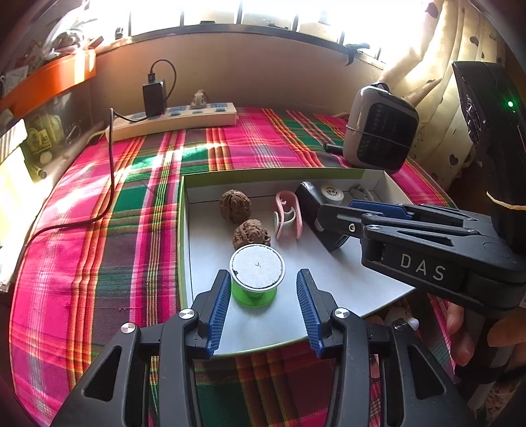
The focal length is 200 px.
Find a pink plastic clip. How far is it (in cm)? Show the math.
Location: (287, 203)
Opposite edges: (274, 214), (300, 214)
Span in the image = 300 - 274 = 26 px
Physical span ≈ 2.3 cm
Distance = focal length · physical span / span in the image = 200 · 2.3 / 26 = 17.7 cm
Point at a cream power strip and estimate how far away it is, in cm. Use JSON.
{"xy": [216, 114], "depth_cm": 31.2}
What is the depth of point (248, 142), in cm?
29.2
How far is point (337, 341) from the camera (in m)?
0.07
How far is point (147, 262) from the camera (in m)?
0.15
